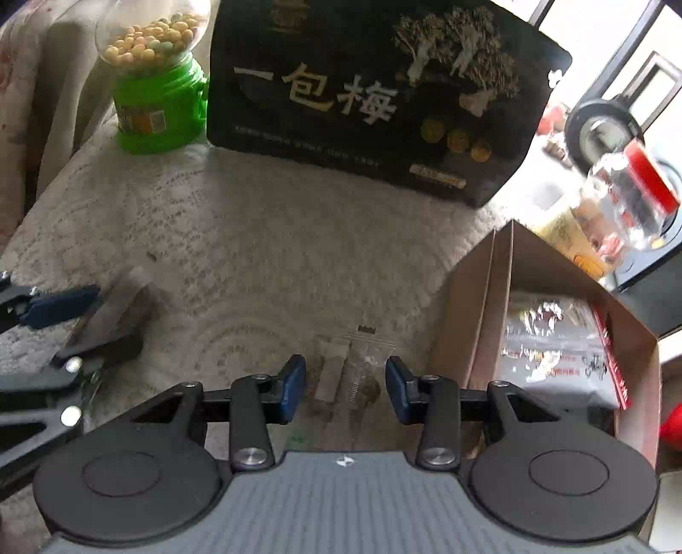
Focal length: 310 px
[request] I want to know how far the silver snack bag at (554, 345) is from the camera. [inches] A rough figure will do.
[reply] around 6 inches
[request] From the viewpoint of this shot, is the spot at pixel (571, 204) under 12 inches away? (Y/N)
[reply] Y
[request] Figure out whether the spot at pixel (217, 377) or the spot at pixel (311, 173) is nearer the camera.
[reply] the spot at pixel (217, 377)
[request] closer to camera: the spot at pixel (212, 121) or the open cardboard box at (490, 298)?
[reply] the open cardboard box at (490, 298)
[request] The spot at pixel (103, 209) — depth (inches)? A rough figure will do.
[reply] around 7 inches
